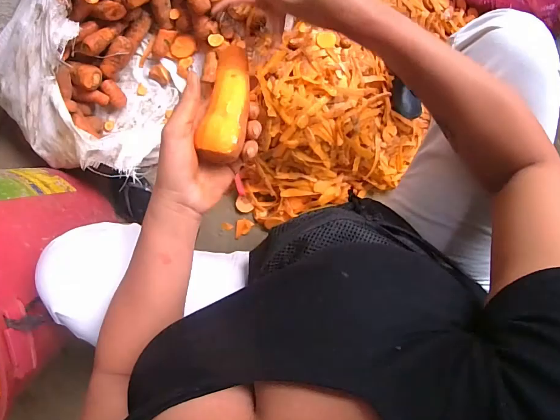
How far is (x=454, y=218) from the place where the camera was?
0.38 m

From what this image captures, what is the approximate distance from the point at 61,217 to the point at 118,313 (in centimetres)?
35.4

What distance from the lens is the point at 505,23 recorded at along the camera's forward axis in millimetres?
291

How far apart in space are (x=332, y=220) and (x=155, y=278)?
18.1 centimetres

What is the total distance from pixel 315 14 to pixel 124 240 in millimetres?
309

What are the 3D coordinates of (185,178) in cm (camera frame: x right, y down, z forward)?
(-8.1, -2.6, 31.2)

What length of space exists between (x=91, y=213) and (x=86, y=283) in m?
0.39

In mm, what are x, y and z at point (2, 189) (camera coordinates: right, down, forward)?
(-428, -21, 463)

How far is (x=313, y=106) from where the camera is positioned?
67.8 cm

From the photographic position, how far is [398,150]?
0.80 metres

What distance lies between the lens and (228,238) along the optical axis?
34.38 inches

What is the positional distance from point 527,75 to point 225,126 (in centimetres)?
30.0

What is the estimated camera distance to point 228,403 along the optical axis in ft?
0.77

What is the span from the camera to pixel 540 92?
297 millimetres

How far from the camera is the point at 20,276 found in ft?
1.28

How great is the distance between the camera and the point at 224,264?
470mm

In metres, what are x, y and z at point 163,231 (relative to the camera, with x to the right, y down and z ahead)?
(-0.102, 0.020, 0.319)
